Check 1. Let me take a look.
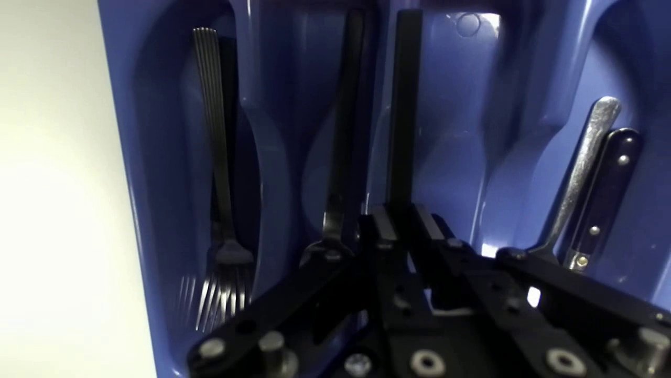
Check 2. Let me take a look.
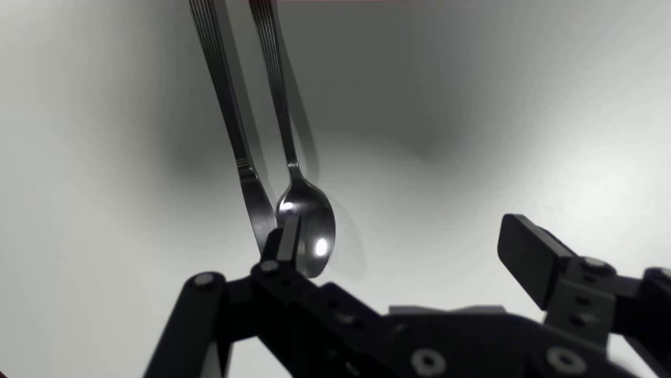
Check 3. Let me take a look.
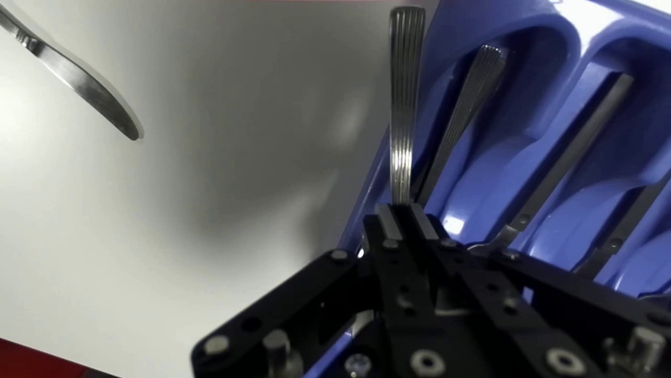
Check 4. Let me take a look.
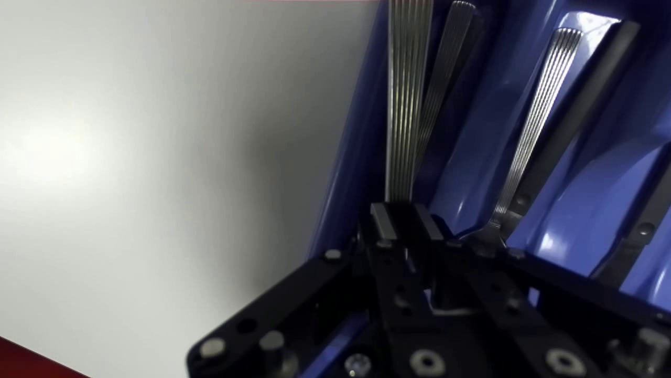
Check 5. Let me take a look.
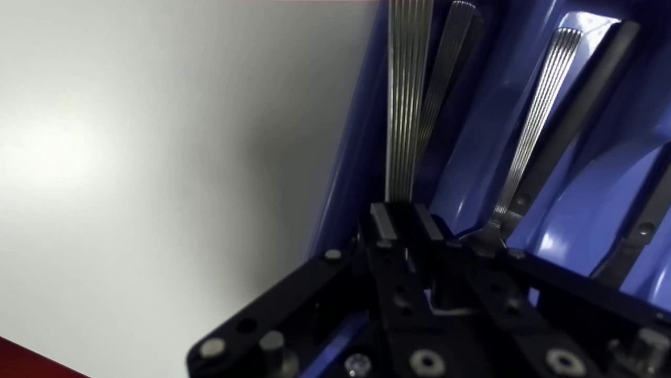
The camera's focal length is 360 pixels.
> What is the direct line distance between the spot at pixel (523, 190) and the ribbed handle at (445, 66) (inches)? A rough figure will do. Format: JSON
{"result_in": 3}
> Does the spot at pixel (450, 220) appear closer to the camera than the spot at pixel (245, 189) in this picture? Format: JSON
{"result": true}
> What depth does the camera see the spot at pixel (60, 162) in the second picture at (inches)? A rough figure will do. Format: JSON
{"result_in": 11}
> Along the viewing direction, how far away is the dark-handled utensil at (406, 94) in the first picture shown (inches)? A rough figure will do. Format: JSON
{"result_in": 6}
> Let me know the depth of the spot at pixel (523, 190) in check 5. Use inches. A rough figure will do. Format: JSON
{"result_in": 9}
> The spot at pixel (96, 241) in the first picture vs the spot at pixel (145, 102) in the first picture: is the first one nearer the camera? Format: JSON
{"result": false}
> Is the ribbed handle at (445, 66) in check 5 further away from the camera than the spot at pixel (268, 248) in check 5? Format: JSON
{"result": false}
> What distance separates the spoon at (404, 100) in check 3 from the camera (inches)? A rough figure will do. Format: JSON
{"result_in": 6}
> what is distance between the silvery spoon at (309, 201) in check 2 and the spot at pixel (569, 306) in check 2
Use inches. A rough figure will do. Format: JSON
{"result_in": 7}
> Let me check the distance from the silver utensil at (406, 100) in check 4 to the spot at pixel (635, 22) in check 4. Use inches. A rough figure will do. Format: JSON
{"result_in": 5}
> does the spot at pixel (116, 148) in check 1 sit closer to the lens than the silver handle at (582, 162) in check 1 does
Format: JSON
{"result": false}
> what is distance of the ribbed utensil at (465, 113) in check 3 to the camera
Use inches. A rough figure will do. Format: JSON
{"result_in": 9}
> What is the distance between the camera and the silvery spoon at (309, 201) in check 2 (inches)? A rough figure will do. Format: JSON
{"result_in": 10}
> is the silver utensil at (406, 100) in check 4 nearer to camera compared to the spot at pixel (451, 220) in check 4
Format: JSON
{"result": true}
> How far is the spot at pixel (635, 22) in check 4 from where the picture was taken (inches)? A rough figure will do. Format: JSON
{"result_in": 7}
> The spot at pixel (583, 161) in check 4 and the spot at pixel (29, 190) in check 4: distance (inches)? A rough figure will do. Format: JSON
{"result_in": 18}
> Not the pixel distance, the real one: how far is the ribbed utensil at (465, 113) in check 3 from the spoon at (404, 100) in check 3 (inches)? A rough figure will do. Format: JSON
{"result_in": 4}
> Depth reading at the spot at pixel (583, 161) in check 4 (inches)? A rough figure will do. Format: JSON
{"result_in": 8}
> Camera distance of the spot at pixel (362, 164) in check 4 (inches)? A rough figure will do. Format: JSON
{"result_in": 9}
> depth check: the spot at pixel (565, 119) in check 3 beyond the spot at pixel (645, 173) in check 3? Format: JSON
{"result": true}
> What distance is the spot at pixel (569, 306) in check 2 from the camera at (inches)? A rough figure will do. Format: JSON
{"result_in": 4}
